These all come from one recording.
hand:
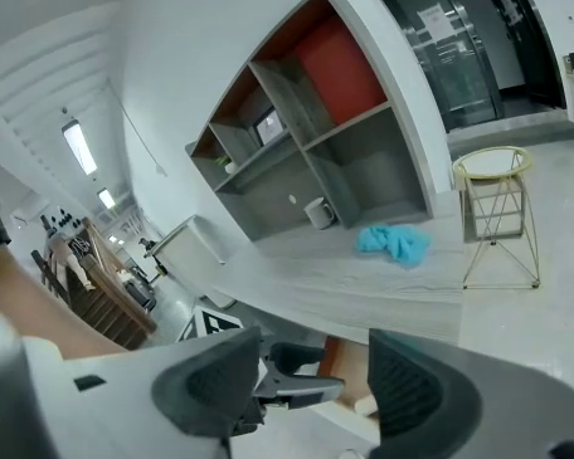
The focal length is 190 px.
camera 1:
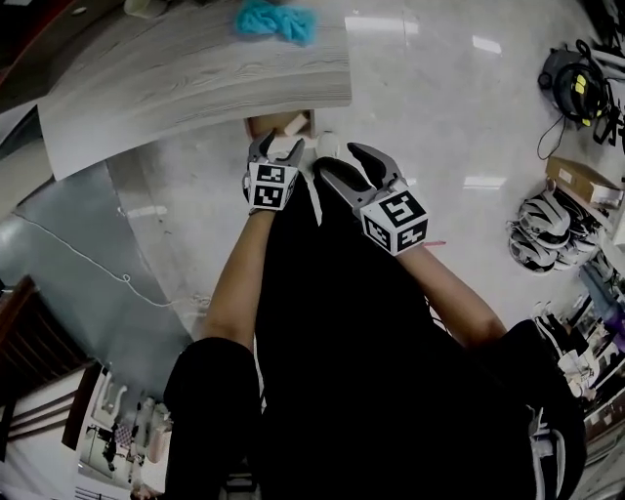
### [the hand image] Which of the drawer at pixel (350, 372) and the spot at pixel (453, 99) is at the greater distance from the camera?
Looks like the spot at pixel (453, 99).

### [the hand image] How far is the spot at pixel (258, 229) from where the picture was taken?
Estimated at 42.8 in.

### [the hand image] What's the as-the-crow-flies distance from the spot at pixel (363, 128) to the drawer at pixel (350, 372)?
Around 25.0 in, point to point.

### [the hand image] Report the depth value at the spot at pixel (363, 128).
It's roughly 18.6 in from the lens.

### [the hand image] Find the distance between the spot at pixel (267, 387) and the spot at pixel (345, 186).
22.4 in

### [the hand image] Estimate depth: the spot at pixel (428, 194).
It's roughly 13.9 in from the lens.

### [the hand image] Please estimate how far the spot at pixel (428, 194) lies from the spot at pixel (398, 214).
About 5.0 in.

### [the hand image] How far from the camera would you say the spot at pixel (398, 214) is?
It's roughly 18.6 in from the lens.

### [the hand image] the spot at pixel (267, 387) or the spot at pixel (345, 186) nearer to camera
The nearer one is the spot at pixel (267, 387).

